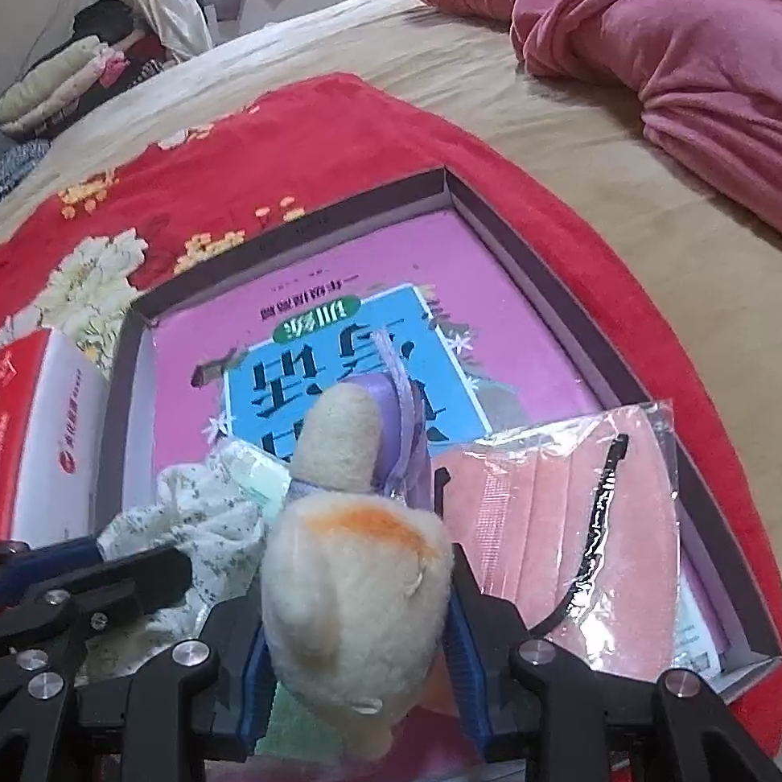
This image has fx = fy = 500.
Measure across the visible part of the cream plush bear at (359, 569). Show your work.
Real span: about 3.3 cm
Edge pixels: (266, 545), (449, 592)
Span in the image = sqrt((449 - 266)^2 + (592 - 545)^2) = 189 px
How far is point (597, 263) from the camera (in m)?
0.22
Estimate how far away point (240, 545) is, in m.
0.15
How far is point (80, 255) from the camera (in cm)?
45.0
